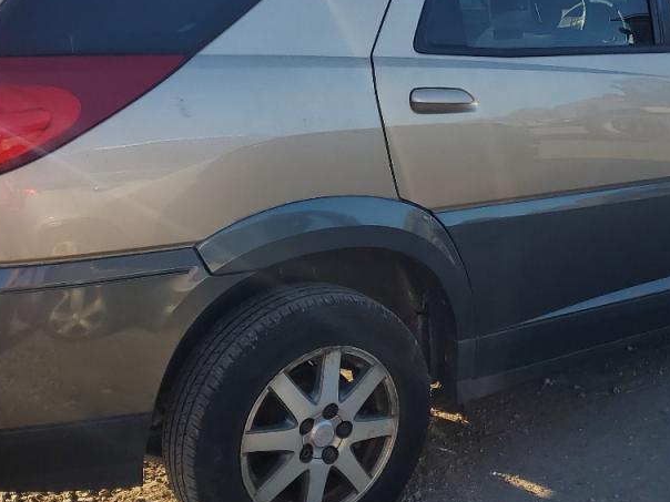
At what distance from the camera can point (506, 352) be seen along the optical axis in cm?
329

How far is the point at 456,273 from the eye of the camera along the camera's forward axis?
10.0 ft

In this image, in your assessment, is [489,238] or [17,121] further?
[489,238]

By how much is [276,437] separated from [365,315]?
0.39 meters

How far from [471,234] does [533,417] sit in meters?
1.05

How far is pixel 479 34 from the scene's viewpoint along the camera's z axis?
10.0 feet

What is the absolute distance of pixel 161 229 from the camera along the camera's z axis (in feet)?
8.39

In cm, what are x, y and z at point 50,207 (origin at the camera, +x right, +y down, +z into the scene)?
(-63, -10, 243)

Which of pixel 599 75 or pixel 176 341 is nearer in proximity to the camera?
pixel 176 341

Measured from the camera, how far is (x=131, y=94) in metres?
2.49

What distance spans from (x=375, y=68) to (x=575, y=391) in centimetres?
176

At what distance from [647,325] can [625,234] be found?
1.30ft

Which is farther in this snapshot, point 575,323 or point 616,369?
point 616,369

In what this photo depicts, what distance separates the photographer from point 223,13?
2645mm

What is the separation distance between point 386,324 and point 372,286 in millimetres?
245

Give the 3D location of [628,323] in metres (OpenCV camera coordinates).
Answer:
(0.99, 0.25, 3.55)

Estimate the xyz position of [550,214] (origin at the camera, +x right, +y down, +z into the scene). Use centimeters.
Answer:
(66, -11, 322)

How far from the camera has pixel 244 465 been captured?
2791 mm

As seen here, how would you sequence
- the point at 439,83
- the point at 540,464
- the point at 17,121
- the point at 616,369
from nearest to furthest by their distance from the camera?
the point at 17,121 → the point at 439,83 → the point at 540,464 → the point at 616,369

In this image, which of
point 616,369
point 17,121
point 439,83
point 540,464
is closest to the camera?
point 17,121

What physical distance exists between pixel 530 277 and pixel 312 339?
2.69ft

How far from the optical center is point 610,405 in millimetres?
3901

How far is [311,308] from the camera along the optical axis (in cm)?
278
